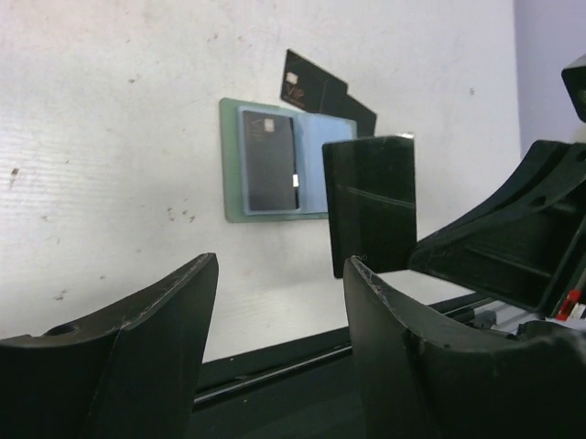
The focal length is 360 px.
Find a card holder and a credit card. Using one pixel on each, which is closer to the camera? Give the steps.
Card holder: at (231, 165), depth: about 29.7 cm
Credit card: at (371, 202), depth: about 20.8 cm
Depths: 20.8 < 29.7
Answer: credit card
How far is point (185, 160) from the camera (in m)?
0.278
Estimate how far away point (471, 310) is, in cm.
53.1
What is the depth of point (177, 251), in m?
0.272
